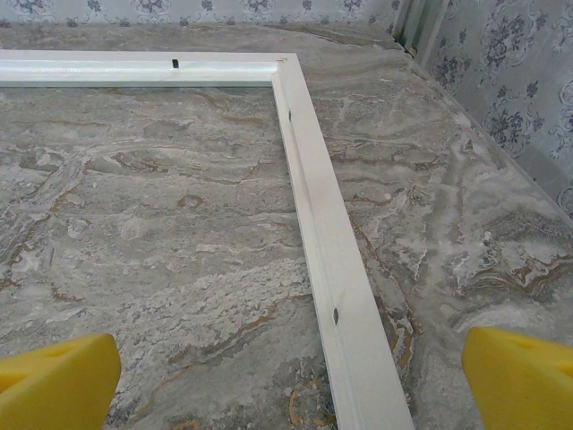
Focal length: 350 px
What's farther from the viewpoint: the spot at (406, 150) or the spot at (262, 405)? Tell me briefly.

the spot at (406, 150)

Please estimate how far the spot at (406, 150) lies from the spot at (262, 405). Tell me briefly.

~19.9 cm

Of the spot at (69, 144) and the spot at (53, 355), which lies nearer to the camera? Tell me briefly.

That's the spot at (53, 355).

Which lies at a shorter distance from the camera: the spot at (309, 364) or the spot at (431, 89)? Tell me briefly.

The spot at (309, 364) is nearer.

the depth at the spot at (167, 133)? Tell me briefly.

The camera is 25.2 cm from the spot at (167, 133).

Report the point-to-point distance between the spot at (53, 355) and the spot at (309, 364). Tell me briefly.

Around 10.3 cm, point to point.

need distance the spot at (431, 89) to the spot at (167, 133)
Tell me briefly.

I'd say 24.3 cm.

